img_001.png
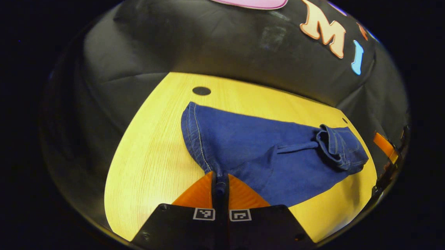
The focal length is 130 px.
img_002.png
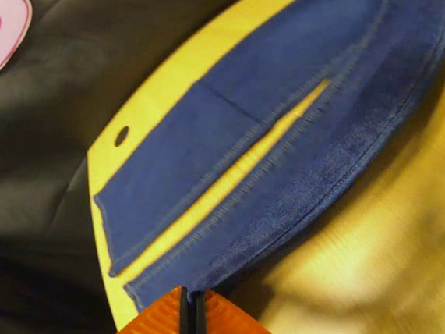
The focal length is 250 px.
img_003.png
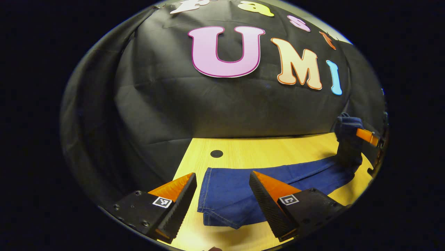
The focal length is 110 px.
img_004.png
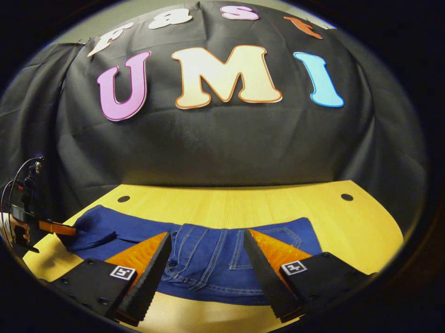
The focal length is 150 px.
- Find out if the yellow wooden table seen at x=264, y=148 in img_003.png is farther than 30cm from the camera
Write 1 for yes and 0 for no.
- 1
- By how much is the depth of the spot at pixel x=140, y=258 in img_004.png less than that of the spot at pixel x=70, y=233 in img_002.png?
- 57.4cm
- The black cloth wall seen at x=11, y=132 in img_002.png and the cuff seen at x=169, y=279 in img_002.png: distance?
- 52.6cm
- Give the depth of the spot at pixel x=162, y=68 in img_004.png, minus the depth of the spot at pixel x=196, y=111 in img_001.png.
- 16.4cm
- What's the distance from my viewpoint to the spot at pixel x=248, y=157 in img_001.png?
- 18.9cm
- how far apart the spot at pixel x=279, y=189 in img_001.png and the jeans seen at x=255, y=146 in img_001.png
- 9.3cm
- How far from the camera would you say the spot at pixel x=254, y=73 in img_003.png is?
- 37.9cm
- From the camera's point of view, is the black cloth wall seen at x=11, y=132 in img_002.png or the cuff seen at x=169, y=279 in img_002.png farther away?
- the black cloth wall
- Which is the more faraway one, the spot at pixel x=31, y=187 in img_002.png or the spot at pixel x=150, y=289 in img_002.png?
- the spot at pixel x=31, y=187 in img_002.png
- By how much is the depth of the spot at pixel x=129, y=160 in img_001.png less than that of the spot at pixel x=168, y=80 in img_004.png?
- 27.8cm
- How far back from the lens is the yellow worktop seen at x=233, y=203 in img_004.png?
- 46.4cm
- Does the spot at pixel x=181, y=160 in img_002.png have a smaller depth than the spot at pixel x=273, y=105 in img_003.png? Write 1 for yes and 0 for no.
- 1
